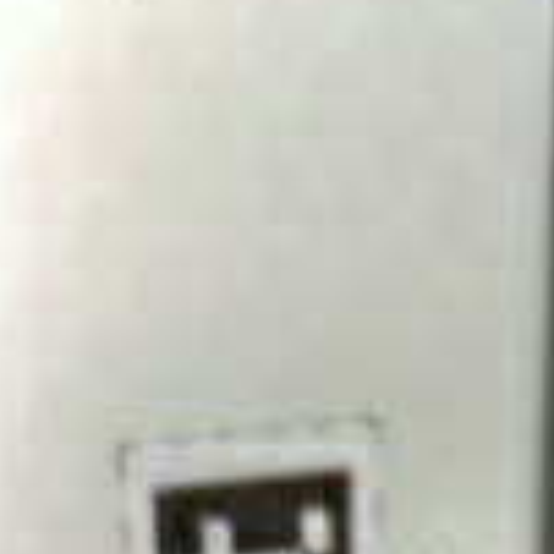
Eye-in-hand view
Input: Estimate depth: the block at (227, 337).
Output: 8.3 cm.
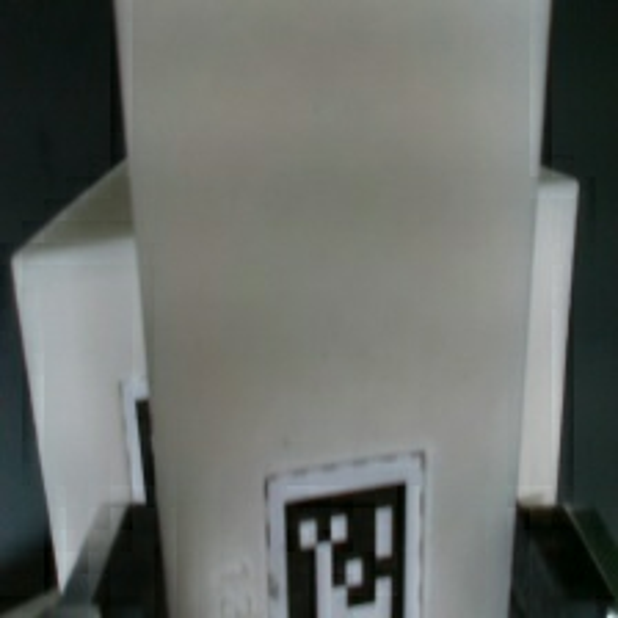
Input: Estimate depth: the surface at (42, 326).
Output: 10.5 cm.
